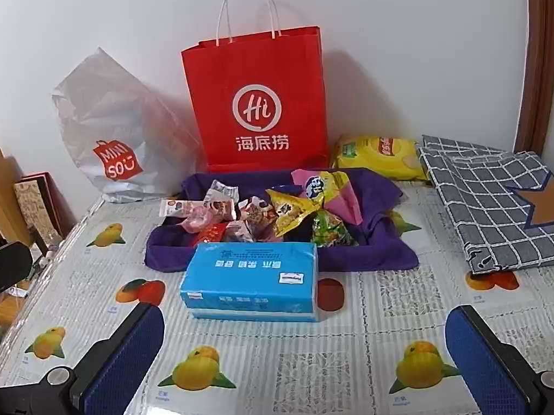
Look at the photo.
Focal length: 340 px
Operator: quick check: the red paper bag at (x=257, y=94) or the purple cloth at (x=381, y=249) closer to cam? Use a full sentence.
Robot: Of the red paper bag at (x=257, y=94) and the purple cloth at (x=381, y=249), the shallower in depth is the purple cloth.
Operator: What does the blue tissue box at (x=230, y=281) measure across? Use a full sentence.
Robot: Side to side, the width of the blue tissue box at (x=230, y=281) is about 3.6 in.
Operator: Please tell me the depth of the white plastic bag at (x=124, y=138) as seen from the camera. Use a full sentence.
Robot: The depth of the white plastic bag at (x=124, y=138) is 20.2 in.
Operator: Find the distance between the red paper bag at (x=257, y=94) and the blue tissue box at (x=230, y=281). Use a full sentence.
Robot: The distance of the red paper bag at (x=257, y=94) from the blue tissue box at (x=230, y=281) is about 12.2 in.
